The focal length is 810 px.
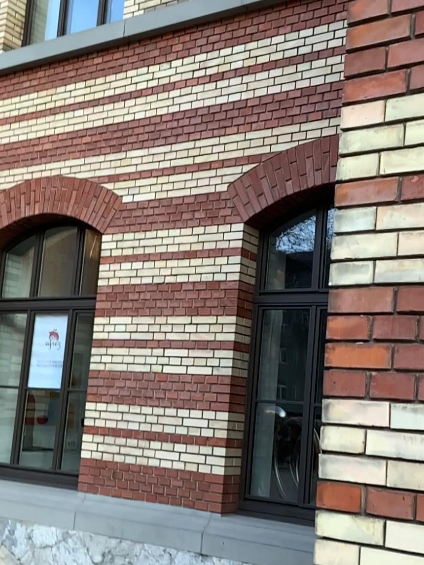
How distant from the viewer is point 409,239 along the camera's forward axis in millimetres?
1999

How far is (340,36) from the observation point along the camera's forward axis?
7.72 feet

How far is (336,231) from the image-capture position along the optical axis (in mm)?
2115

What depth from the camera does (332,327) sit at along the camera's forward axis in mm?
2084

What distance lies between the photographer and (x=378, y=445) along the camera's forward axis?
194 centimetres

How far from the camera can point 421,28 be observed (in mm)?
2091

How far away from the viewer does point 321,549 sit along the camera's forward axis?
1.99 meters

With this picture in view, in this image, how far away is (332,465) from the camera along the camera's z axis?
2.00m

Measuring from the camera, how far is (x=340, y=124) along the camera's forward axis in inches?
86.8
